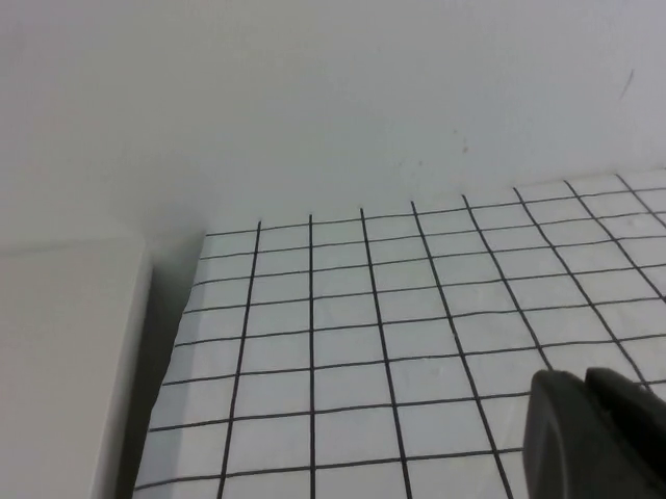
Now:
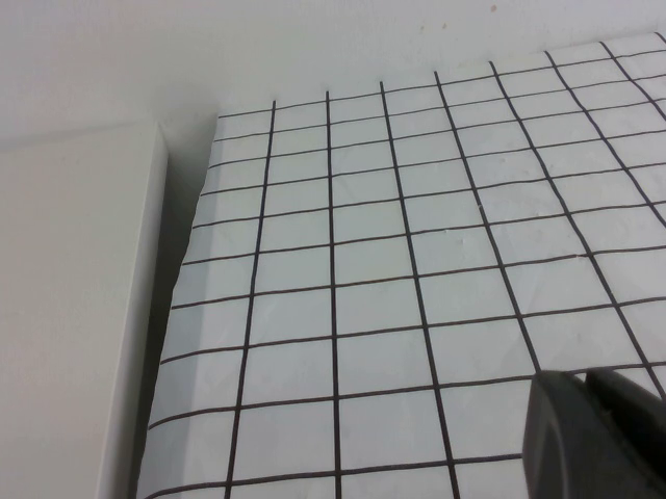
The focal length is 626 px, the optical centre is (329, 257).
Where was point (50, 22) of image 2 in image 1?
[50, 143]
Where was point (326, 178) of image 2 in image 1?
[307, 300]
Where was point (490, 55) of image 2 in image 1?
[463, 189]
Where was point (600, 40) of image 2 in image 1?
[565, 179]
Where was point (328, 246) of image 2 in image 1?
[308, 370]
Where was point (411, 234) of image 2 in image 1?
[389, 361]
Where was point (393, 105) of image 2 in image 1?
[373, 231]
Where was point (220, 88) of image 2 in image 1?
[208, 209]
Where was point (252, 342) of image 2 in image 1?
[228, 471]
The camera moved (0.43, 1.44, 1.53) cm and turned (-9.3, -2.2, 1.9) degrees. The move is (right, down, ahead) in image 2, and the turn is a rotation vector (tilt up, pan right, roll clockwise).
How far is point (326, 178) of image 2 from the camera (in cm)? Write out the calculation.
In image 1: (307, 300)
Lens distortion: small
With the camera's turn undone = (307, 300) rotated by (9.3, 2.2, -1.9) degrees = (331, 198)
Disparity in y = 198 − 178 = 20 px
Pixels from centre = 198 − 257 = -59 px
Depth = (focal length × move down − pixels from centre × move ahead) ÷ disparity = (626 × 1.44 − (-59) × 1.53) ÷ 20 = (901.44 − (-90.27)) ÷ 20 = 991.71 ÷ 20 = 49.6 cm
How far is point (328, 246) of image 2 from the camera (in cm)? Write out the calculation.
In image 1: (308, 370)
Lens distortion: small
With the camera's turn undone = (308, 370) rotated by (9.3, 2.2, -1.9) degrees = (334, 267)
Disparity in y = 267 − 246 = 21 px
Pixels from centre = 267 − 257 = 10 px
Depth = (focal length × move down − pixels from centre × move ahead) ÷ disparity = (626 × 1.44 − 10 × 1.53) ÷ 21 = (901.44 − 15.3) ÷ 21 = 886.14 ÷ 21 = 42.2 cm
